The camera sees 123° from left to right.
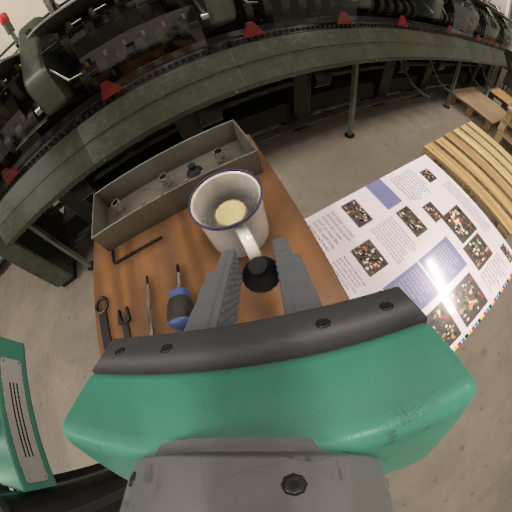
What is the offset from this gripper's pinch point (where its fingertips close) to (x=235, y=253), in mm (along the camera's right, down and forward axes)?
(-16, -3, -6)

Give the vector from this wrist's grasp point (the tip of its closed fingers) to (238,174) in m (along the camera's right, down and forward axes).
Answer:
(-0.022, -0.101, 0.094)

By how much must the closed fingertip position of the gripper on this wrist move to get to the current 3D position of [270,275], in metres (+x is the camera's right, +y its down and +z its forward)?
(0.010, 0.013, -0.004)

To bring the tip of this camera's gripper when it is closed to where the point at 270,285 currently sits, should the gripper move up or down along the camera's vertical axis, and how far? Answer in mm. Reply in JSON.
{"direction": "down", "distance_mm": 21}

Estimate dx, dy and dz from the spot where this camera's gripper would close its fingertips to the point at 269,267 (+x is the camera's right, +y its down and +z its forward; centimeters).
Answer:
(1.0, 0.7, -0.3)

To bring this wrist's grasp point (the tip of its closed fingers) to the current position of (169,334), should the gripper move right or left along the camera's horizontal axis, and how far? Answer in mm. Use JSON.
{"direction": "left", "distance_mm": 32}

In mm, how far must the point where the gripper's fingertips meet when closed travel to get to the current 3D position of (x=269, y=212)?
166

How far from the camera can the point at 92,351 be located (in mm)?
1183

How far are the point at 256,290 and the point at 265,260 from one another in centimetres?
2.6

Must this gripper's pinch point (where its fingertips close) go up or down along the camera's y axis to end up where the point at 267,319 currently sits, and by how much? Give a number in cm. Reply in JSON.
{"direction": "down", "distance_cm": 1.9}

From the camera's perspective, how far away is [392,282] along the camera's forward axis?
0.636 m

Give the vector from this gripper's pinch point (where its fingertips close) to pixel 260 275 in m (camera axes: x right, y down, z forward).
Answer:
(0.002, 0.013, -0.011)

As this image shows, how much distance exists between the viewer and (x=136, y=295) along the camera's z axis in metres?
0.318

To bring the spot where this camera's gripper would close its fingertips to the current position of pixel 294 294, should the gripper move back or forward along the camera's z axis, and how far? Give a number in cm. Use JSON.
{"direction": "back", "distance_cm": 8.3}

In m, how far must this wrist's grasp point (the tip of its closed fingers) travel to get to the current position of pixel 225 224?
0.110

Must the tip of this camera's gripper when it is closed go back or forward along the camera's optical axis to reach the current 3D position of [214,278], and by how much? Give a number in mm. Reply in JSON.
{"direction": "back", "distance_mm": 47}

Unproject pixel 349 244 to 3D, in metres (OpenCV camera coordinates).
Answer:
(0.296, -0.036, 0.715)

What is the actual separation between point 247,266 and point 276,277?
25 millimetres

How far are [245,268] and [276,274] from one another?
2.6 centimetres

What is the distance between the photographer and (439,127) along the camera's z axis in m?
1.508
